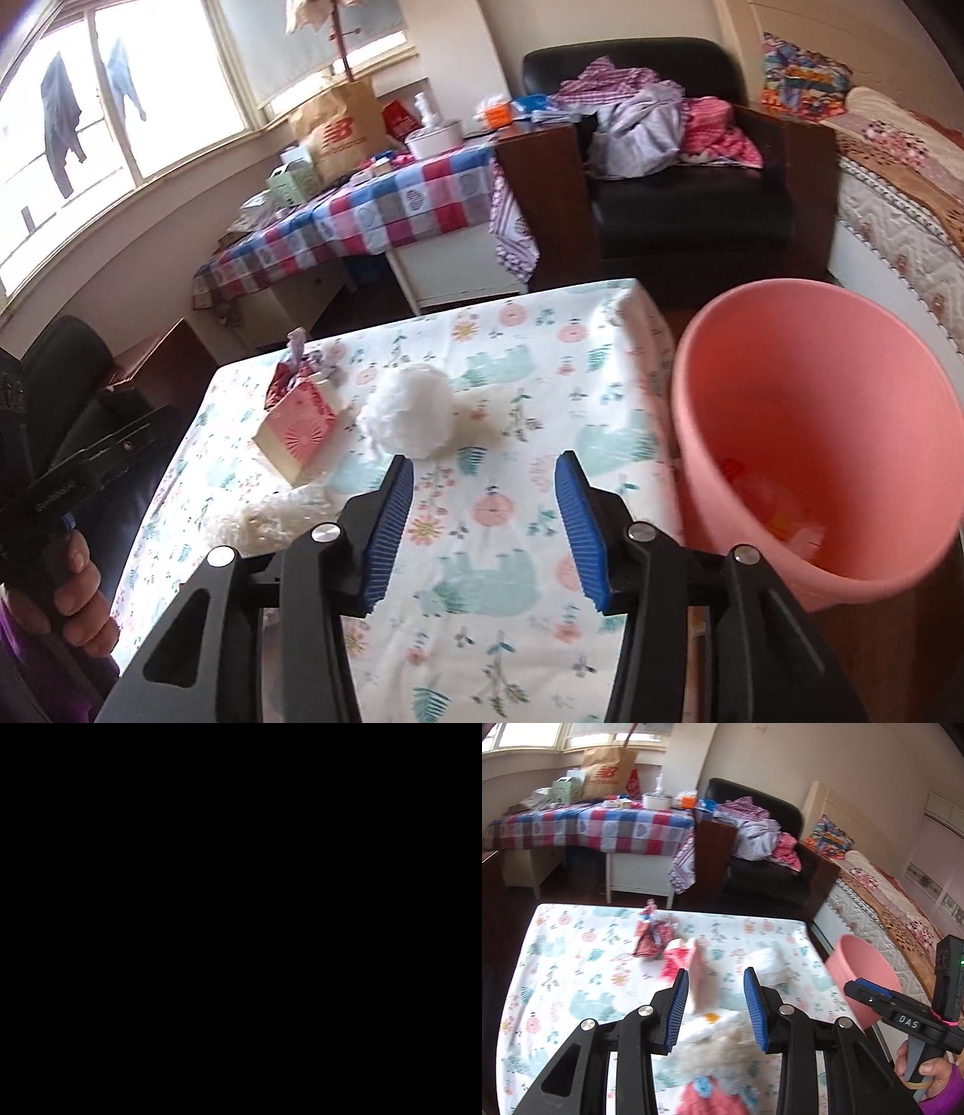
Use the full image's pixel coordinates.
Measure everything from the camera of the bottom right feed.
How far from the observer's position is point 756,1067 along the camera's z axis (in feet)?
0.565

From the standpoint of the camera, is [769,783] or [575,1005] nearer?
[575,1005]

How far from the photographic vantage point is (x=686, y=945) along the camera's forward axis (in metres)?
0.245

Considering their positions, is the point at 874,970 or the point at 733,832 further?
the point at 733,832

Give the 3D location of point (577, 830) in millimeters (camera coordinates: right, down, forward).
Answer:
(-671, -419, 667)

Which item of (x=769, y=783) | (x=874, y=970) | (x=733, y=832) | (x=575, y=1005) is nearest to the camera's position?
(x=575, y=1005)

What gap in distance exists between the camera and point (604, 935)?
0.817 feet

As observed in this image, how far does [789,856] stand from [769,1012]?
4.151 ft

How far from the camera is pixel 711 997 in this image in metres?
0.234

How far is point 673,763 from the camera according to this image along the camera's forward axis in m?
1.019

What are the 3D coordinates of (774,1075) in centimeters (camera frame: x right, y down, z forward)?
(6.0, 17.6, 16.7)

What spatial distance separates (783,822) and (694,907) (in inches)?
37.92

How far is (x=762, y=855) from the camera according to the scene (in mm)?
1034

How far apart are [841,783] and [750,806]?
42.44 inches

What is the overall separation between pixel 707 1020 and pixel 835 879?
1.239m

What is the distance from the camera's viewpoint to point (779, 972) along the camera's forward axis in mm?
265

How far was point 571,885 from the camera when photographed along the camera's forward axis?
996 mm
